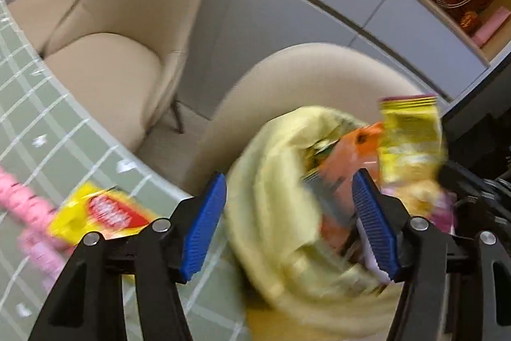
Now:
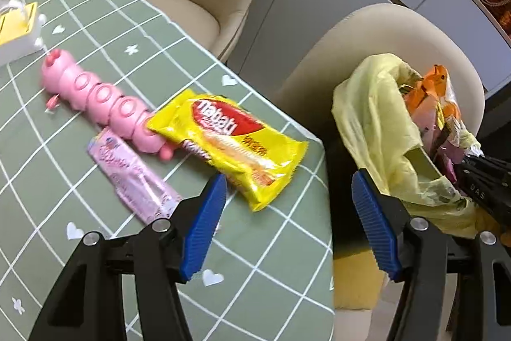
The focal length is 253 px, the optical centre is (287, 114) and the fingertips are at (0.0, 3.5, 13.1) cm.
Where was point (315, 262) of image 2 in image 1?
[225, 340]
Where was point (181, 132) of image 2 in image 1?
[77, 233]
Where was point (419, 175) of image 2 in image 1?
[319, 270]
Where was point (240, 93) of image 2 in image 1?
[134, 180]
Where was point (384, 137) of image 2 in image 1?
[275, 229]
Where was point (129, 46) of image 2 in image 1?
[38, 137]
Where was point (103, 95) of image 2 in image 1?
[16, 199]
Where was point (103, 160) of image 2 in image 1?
[31, 254]
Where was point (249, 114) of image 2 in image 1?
[138, 206]
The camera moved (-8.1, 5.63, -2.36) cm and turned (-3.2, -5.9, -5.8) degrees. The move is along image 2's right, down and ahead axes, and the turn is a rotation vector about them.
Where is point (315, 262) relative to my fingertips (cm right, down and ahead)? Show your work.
Same point in image 1: (225, 340)
Lens distortion: too large to triangulate
Estimated depth ≈ 18.7 cm
Right of the camera ≈ 2.4 cm
Down from the camera ≈ 12.5 cm
Offset = (right, down, depth) − fingertips = (2.4, 12.5, 18.7) − (0.0, 3.5, 13.1) = (2.4, 9.0, 5.6) cm
Between the fingers? no
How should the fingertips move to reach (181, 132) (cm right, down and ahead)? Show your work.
Same point in image 1: (77, 233)
Lens distortion: too large to triangulate
Estimated depth ≈ 17.1 cm
Right of the camera ≈ -7.7 cm
Down from the camera ≈ 1.3 cm
Offset = (right, down, depth) − fingertips = (-7.7, 1.3, 17.1) − (0.0, 3.5, 13.1) = (-7.7, -2.2, 4.0) cm
Between the fingers? no
